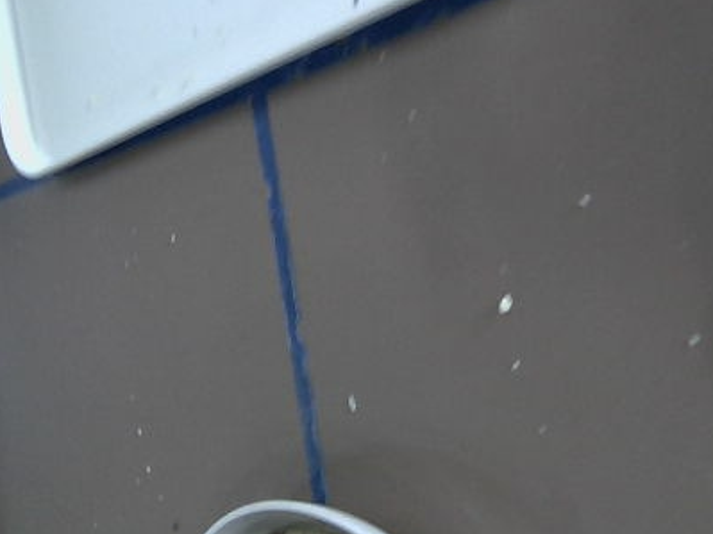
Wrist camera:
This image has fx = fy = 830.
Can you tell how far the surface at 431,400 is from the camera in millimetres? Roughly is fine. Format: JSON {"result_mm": 303}
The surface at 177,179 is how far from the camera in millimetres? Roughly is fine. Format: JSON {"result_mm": 393}
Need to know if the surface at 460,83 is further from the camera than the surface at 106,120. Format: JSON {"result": false}
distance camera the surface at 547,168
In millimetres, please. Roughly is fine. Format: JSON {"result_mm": 259}
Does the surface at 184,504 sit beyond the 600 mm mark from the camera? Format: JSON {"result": false}
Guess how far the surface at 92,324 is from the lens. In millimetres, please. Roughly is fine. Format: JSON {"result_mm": 460}
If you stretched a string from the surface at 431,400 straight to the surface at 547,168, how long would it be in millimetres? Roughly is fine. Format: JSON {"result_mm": 97}
